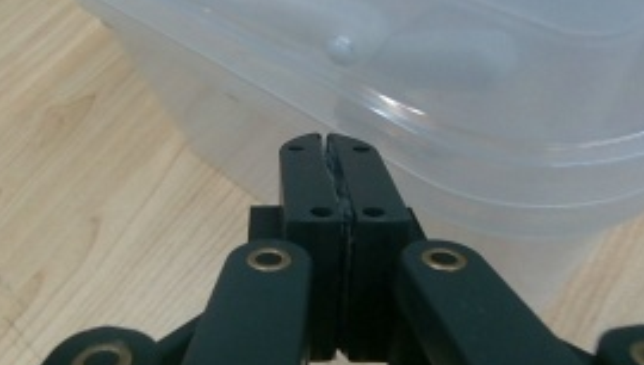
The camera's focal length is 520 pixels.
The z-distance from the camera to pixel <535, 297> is 17 centimeters.
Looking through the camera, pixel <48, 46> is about 29 centimeters away.
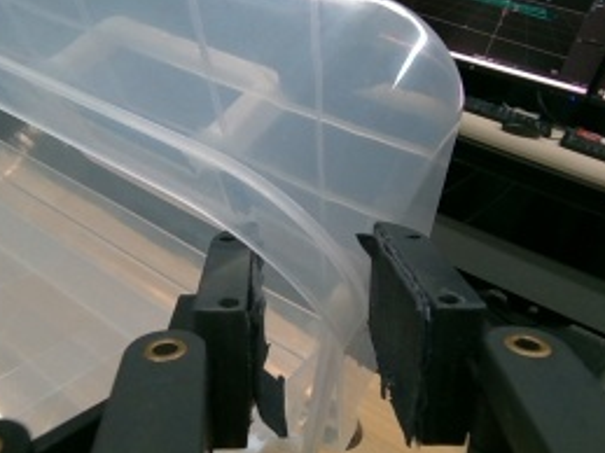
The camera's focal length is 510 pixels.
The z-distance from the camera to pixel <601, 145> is 131 centimeters.
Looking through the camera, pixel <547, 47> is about 135 centimeters away.
